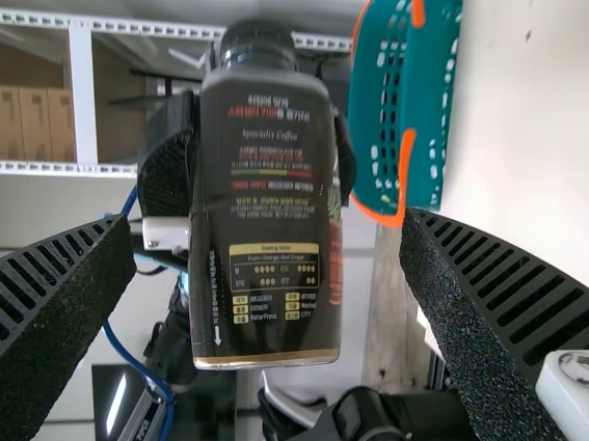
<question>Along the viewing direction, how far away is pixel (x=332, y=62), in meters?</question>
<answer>Pixel (x=332, y=62) lies at roughly 1.23 m from the camera.</answer>
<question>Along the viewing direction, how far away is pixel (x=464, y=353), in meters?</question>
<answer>Pixel (x=464, y=353) lies at roughly 0.08 m from the camera.</answer>
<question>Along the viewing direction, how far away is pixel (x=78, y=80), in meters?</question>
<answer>Pixel (x=78, y=80) lies at roughly 1.03 m from the camera.</answer>
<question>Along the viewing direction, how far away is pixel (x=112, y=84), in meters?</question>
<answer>Pixel (x=112, y=84) lies at roughly 1.15 m from the camera.</answer>
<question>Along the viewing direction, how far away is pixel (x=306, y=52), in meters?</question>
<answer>Pixel (x=306, y=52) lies at roughly 1.15 m from the camera.</answer>
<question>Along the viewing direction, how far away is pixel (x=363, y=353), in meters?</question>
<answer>Pixel (x=363, y=353) lies at roughly 3.15 m from the camera.</answer>
